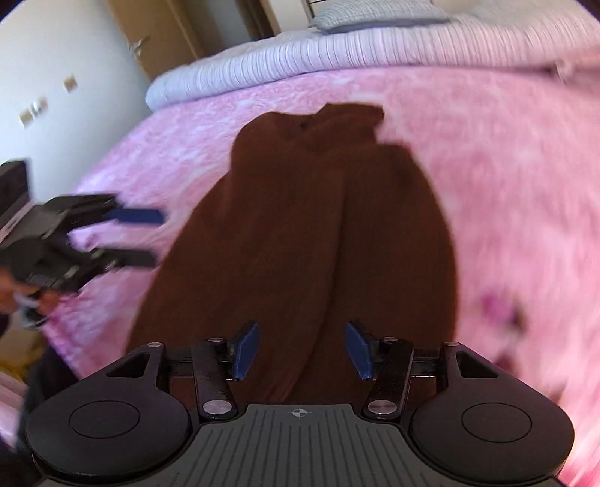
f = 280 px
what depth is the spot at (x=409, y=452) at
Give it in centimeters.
About 4.0 centimeters.
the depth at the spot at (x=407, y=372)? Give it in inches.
2.8 inches or so.
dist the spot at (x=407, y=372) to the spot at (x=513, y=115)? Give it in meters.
My estimate is 0.455 meters.
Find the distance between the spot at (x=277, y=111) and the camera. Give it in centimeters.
Approximately 48.5 centimeters.
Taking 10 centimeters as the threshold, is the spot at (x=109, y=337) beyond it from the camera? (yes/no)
yes
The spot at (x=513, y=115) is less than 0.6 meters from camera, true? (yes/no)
yes
